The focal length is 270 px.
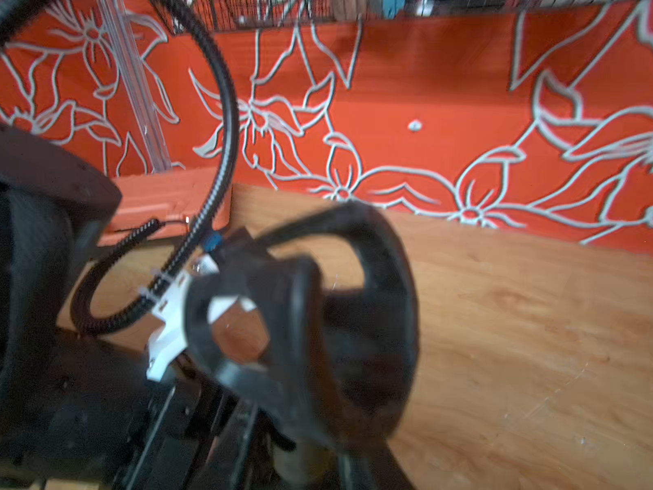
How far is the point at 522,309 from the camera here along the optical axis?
0.34 m

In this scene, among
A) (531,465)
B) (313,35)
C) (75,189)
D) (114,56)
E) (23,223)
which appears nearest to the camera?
(23,223)

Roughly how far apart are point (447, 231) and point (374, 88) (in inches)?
9.91

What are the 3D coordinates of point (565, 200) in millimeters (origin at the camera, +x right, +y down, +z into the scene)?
(362, -64, 455)

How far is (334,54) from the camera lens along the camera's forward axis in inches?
17.89

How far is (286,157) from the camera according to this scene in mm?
583

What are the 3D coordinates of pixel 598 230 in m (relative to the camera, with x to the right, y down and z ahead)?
(0.410, -0.021, 0.459)

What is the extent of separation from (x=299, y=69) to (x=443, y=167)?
301 millimetres

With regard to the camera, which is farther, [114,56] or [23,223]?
[114,56]

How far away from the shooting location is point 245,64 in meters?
0.51

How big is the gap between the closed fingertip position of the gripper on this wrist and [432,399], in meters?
0.21

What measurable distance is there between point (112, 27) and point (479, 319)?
840 millimetres

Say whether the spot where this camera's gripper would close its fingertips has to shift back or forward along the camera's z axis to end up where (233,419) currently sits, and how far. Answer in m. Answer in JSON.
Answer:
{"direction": "back", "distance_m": 0.022}

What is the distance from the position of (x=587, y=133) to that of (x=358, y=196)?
0.34m

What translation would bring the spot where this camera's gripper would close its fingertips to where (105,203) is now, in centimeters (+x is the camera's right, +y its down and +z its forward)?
(-8.9, -6.6, 1.6)

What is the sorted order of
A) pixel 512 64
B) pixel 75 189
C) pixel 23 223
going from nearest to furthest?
pixel 23 223 < pixel 75 189 < pixel 512 64

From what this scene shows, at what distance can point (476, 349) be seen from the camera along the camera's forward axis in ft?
0.98

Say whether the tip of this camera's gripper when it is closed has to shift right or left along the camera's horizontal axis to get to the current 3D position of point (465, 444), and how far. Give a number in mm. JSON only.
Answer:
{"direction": "right", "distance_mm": 117}

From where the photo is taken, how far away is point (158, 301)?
0.16 m

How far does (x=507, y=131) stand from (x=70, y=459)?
55.4 centimetres

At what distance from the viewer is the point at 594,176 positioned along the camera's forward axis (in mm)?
428

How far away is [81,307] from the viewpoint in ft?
0.46

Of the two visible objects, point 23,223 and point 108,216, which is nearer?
point 23,223

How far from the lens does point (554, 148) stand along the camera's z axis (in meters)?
0.43

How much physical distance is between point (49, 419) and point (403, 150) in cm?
51.4

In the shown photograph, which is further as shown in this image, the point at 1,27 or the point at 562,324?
the point at 562,324

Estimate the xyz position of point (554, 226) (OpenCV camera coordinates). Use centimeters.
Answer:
(36.1, -2.9, 47.4)
